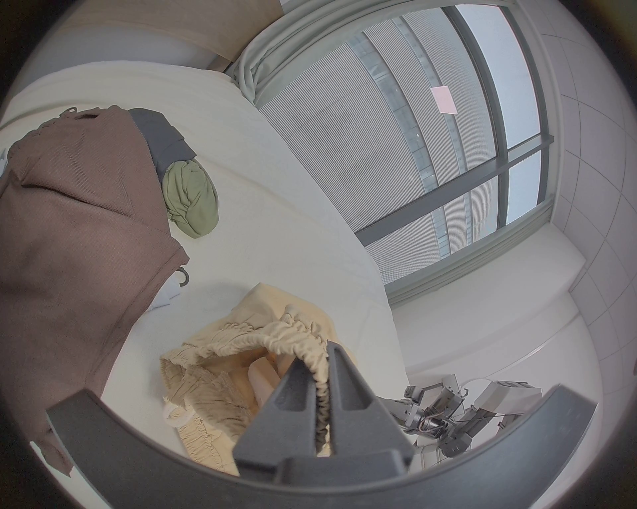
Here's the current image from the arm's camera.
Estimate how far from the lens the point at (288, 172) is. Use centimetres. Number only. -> 71.2
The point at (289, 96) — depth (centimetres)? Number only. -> 81.2
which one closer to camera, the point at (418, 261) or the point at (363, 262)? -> point at (363, 262)
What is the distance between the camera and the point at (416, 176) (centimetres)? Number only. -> 119.7
